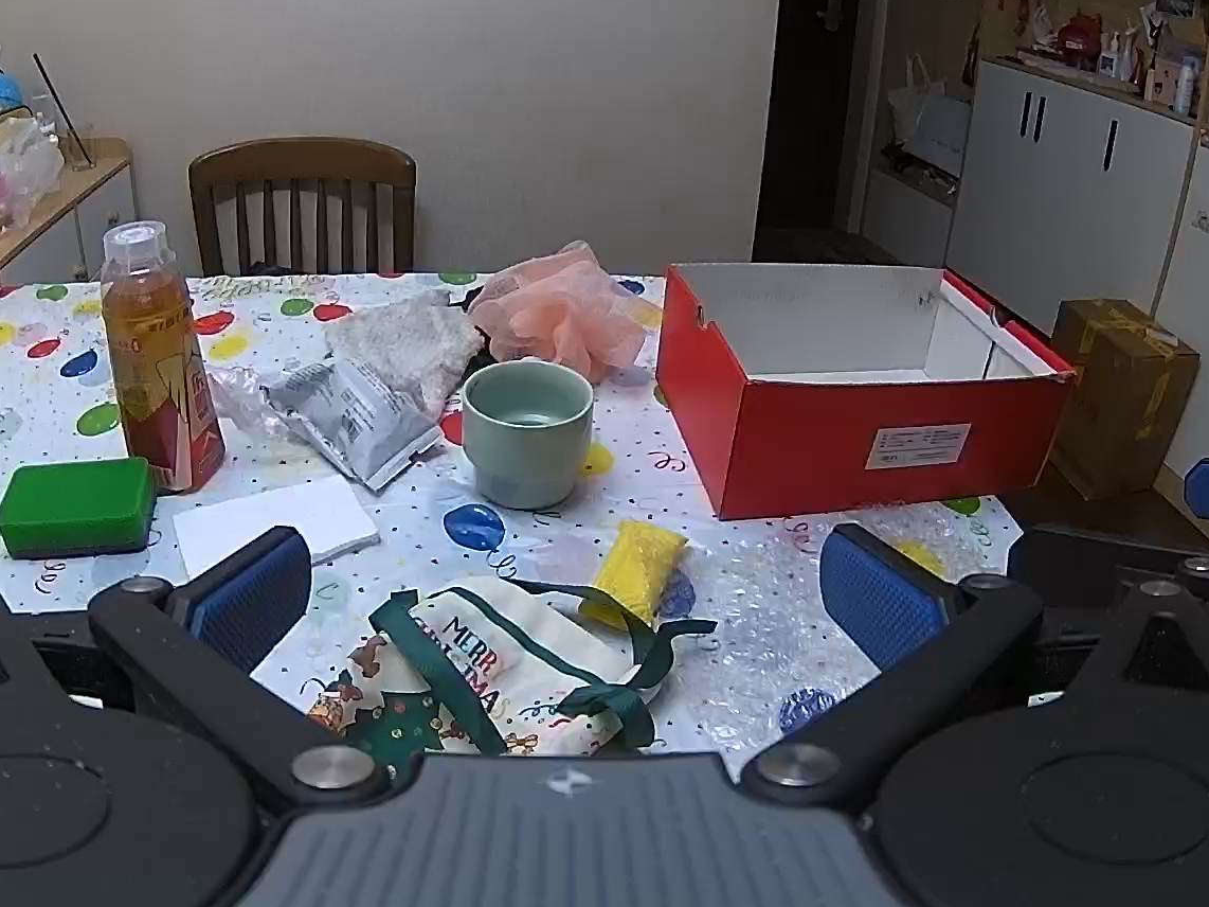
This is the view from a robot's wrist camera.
(1) Scanning the image column by column from right to left, which do you reach first, the green mug or the green sponge?
Solution: The green mug.
(2) If the robot was trying to centre the green sponge, did its aim overshoot to the right?
Solution: Yes.
